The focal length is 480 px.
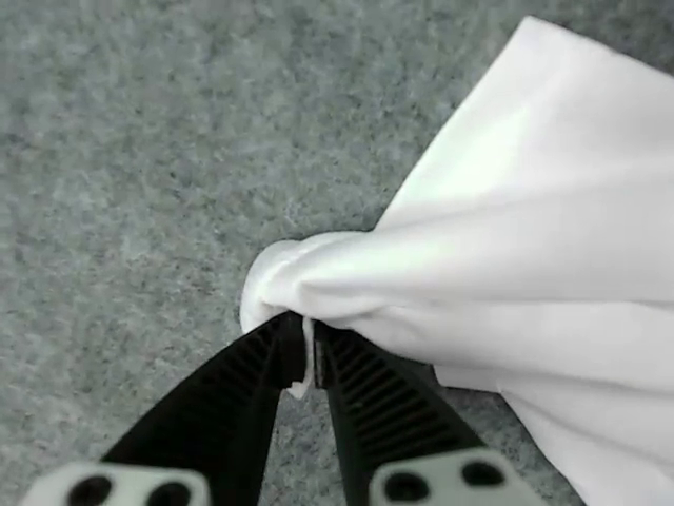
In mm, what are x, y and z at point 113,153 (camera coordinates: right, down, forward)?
(-53, -24, 120)

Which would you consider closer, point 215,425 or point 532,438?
point 215,425

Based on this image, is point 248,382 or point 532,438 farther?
point 532,438

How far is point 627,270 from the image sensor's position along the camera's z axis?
0.373 feet

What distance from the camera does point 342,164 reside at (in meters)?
0.117

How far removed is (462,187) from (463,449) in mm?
60

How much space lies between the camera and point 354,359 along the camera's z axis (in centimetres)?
11.0

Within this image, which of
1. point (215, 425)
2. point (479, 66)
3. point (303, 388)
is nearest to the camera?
point (215, 425)

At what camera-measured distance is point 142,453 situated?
0.265ft

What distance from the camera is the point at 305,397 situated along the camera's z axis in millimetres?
134

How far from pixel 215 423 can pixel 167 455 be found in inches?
0.41

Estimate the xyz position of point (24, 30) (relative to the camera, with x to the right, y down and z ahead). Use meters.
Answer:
(-0.071, -0.052, 0.114)

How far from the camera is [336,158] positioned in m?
0.116

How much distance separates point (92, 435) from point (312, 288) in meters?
0.084

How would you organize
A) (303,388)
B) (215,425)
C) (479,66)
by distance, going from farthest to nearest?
(303,388), (479,66), (215,425)

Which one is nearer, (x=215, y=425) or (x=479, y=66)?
(x=215, y=425)

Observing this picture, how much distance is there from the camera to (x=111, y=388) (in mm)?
138

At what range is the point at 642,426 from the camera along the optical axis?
122 mm

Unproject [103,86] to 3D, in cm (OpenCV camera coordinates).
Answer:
(-5.3, -3.9, 11.6)

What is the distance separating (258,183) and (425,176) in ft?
0.135

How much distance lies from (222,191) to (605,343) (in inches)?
4.02

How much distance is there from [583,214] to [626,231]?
10mm

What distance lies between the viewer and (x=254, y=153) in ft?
0.386
